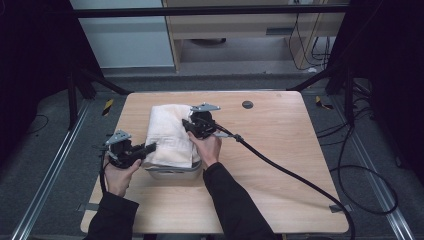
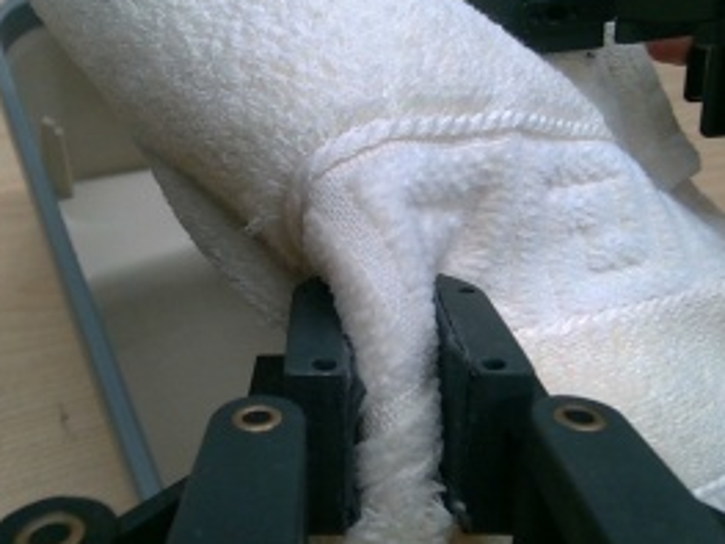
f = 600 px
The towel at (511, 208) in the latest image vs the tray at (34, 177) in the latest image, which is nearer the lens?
towel
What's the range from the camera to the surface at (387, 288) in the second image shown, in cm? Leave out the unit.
9.0
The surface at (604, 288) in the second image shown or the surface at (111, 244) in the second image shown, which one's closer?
surface at (604, 288) in the second image shown
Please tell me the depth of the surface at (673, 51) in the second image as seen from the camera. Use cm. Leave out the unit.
20.8
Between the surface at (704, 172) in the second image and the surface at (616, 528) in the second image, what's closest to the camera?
surface at (616, 528) in the second image
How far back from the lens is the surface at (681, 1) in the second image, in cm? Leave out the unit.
15.8
